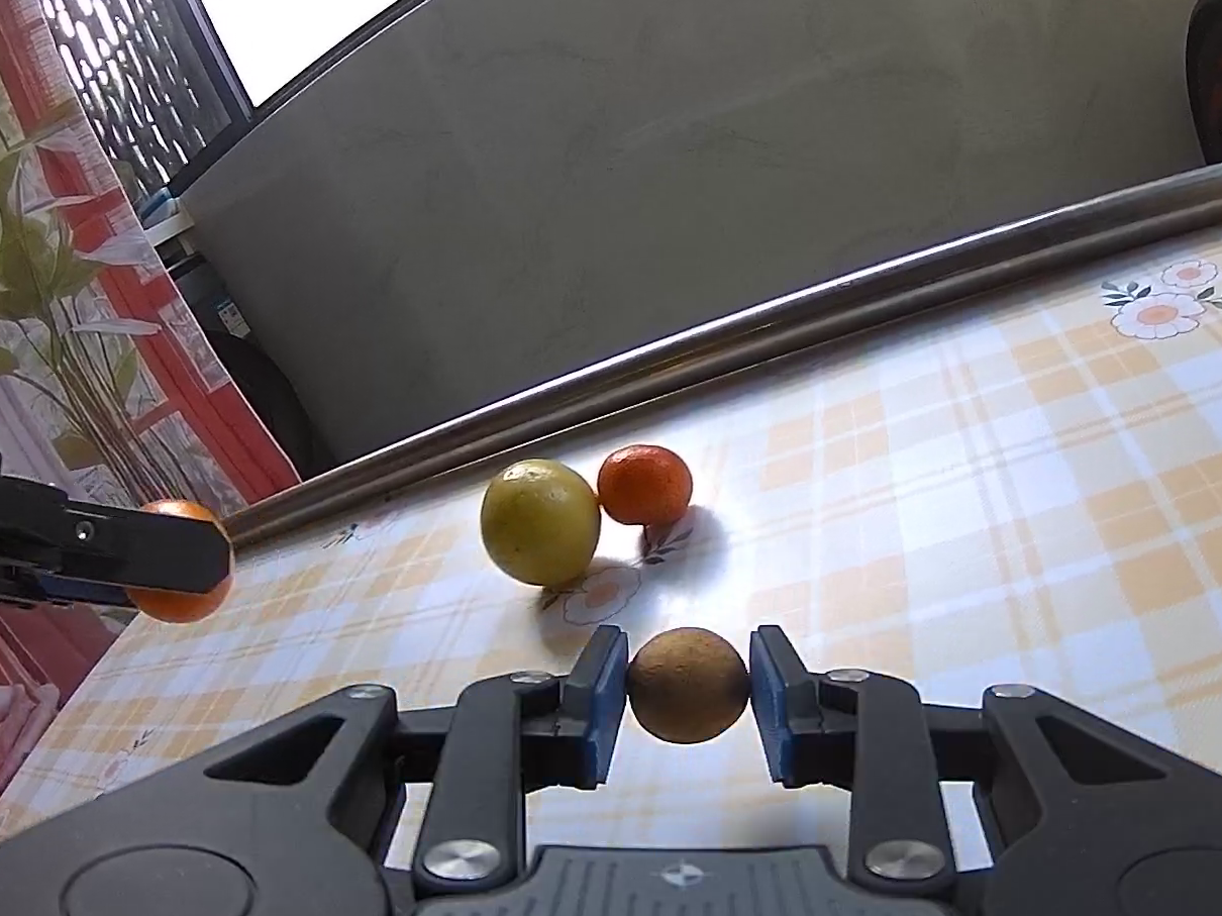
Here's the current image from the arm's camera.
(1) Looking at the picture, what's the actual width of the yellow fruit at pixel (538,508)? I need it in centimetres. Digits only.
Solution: 4.4
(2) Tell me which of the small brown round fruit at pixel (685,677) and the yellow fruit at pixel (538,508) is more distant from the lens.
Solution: yellow fruit
